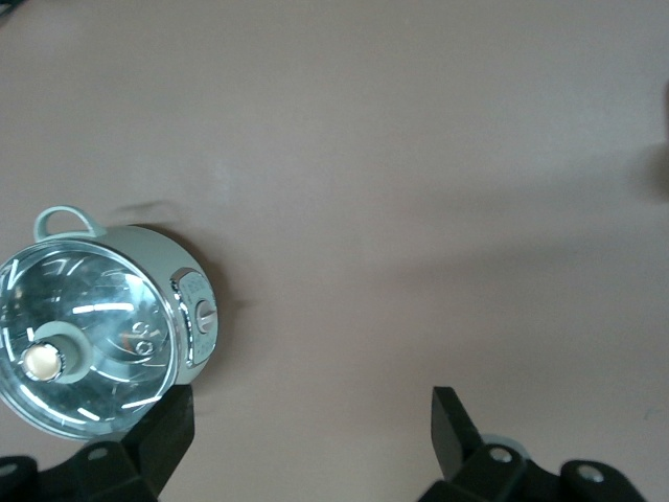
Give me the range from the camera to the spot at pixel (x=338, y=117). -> The spot at pixel (x=338, y=117) sits about 53.5 cm away.
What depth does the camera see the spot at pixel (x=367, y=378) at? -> Close to 58.6 cm.
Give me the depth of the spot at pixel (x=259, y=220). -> It's 56.2 cm away.
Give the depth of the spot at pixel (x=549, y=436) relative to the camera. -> The depth is 58.0 cm.
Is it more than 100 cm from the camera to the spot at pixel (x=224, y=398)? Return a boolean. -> False
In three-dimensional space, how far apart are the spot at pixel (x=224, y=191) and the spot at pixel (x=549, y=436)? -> approx 58.0 cm
